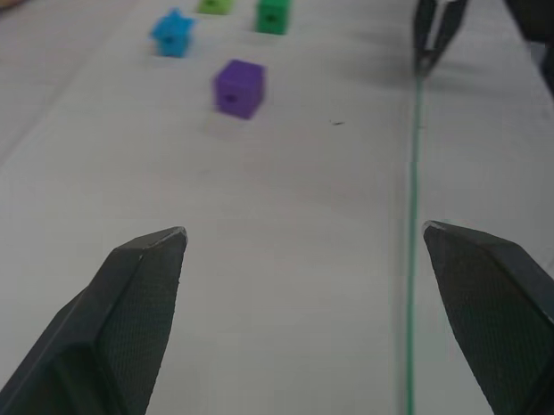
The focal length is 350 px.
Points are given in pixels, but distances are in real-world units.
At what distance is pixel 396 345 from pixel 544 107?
0.241m

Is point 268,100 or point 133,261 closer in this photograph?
point 133,261

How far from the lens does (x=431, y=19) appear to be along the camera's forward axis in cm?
25.4

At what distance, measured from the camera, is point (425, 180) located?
0.227 metres

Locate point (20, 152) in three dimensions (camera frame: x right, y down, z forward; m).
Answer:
(-0.185, -0.040, 0.248)

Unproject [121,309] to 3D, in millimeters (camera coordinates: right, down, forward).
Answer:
(-28, 18, 62)

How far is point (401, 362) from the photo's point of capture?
0.516ft

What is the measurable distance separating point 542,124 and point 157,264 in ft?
0.993

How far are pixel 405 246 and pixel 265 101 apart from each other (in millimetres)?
153

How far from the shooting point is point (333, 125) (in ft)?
0.847

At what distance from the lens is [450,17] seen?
0.817 ft

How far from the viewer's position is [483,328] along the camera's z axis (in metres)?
0.073

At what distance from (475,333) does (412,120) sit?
21.6cm

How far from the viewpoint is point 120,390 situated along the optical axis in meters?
0.062

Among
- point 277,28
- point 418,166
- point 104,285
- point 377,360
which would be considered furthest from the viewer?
point 277,28

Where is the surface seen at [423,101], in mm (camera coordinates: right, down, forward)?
(116, -84, 276)

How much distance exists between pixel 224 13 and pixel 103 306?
373mm

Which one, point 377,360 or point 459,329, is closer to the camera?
point 459,329

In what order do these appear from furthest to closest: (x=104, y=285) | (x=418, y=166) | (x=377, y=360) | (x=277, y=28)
1. (x=277, y=28)
2. (x=418, y=166)
3. (x=377, y=360)
4. (x=104, y=285)

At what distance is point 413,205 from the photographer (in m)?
0.215

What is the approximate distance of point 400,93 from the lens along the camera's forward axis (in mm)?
282

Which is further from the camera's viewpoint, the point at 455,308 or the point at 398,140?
the point at 398,140
